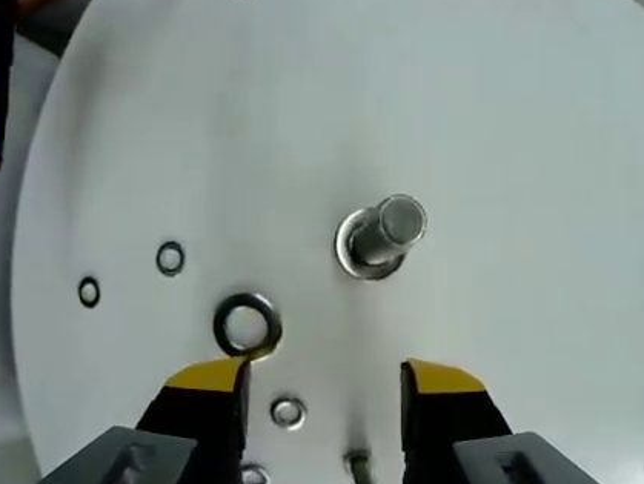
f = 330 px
Operator: the depth at the spot at pixel x=577, y=217 (centimetres)?
Robot: 18.0 cm
Operator: Find the distance between the spot at pixel x=174, y=26 and the camera. (Unit: centimetres)
Robot: 19.2 cm
Operator: Give me the range from the camera to the spot at pixel x=517, y=354. (Unit: centimetres)
Robot: 16.3 cm
Operator: For this image, is the spot at pixel x=401, y=203 less than 7 cm away from the camera?
Robot: No
Operator: Is the spot at pixel x=529, y=272 less than 10 cm from the camera?
Robot: No
Operator: depth of the spot at pixel x=122, y=391
(Unit: centimetres)
Robot: 15.0 cm
Operator: How far apart are the spot at pixel x=122, y=391 and the spot at pixel x=577, y=217 in real space, point to point (centimetres)?
Robot: 31.5 cm
